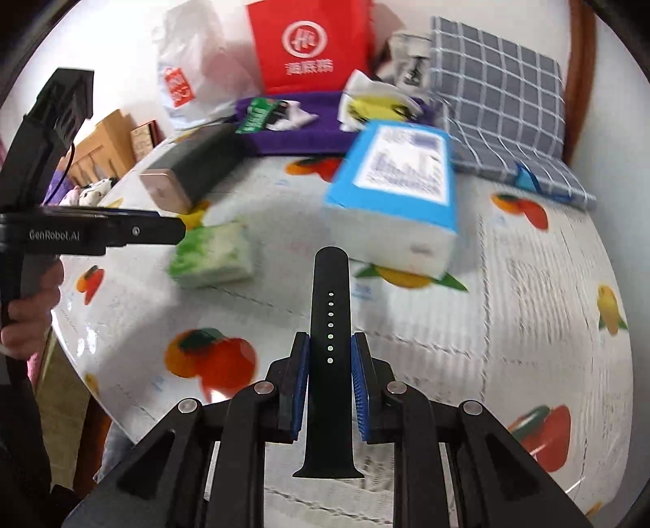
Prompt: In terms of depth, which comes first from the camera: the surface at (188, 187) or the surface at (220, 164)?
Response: The surface at (188, 187), by the look of it.

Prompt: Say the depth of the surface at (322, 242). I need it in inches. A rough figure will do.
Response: The camera is 8 inches from the surface at (322, 242).

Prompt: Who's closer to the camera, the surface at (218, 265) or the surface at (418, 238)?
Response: That would be the surface at (418, 238).

